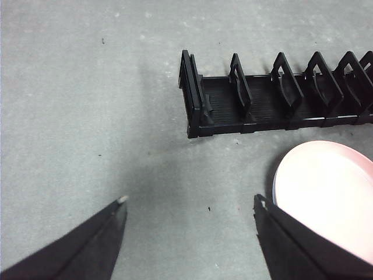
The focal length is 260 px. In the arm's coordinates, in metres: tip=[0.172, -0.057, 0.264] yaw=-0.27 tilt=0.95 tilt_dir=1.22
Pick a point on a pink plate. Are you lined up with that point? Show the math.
Pink plate: pixel (326, 195)
Where the gripper would land, going straight down: (169, 275)
Gap right in the image ≈ 0.232 m
Gap up in the image ≈ 0.110 m
Image right, in the arm's axes = (cos(yaw), sin(yaw)) = (cos(-0.27), sin(-0.27)) = (0.964, -0.267)
Image up, in the arm's axes = (-sin(yaw), cos(yaw)) = (0.267, 0.964)
Move = gap right × image right + gap up × image up = 0.232 × (0.964, -0.267) + 0.110 × (0.267, 0.964) = (0.253, 0.044) m
New position = tip + move = (0.172, -0.057) + (0.253, 0.044) = (0.425, -0.013) m
Distance to move = √(0.253² + 0.044²) = 0.257 m
Lined up (within 0.02 m)? 0.257 ≥ 0.02, so no
